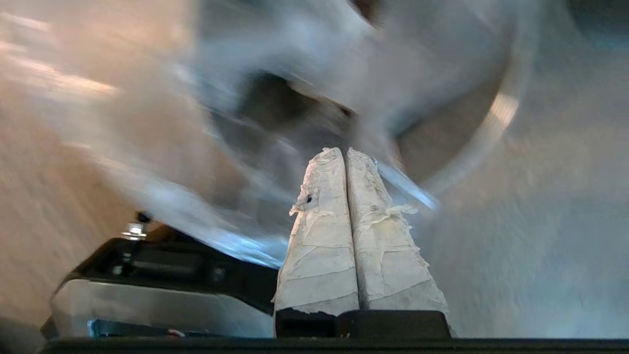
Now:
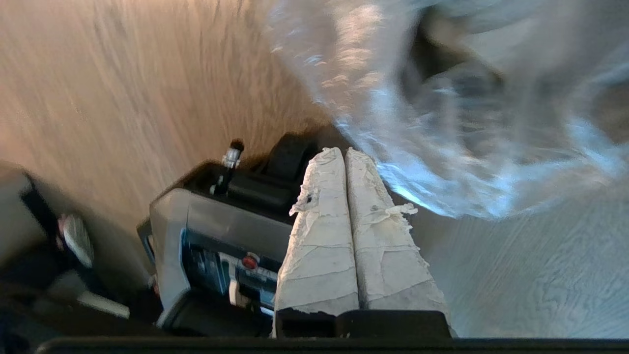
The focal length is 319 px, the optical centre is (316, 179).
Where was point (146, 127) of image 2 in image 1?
[48, 209]
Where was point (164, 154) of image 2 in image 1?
[75, 235]
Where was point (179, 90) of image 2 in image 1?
[79, 166]
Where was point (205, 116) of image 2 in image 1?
[112, 189]
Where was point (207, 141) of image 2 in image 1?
[120, 214]
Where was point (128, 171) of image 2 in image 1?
[34, 262]
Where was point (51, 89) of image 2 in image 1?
out of view
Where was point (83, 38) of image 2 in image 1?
out of view
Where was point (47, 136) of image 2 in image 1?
out of view
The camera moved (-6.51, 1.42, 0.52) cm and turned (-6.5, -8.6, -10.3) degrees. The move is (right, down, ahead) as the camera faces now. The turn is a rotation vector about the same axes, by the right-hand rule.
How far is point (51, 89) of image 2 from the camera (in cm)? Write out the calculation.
Match in image 1: out of view, so can't triangulate
Estimated depth ~ 83.1 cm
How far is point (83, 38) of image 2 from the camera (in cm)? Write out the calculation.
Match in image 1: out of view, so can't triangulate
Estimated depth ~ 68.8 cm
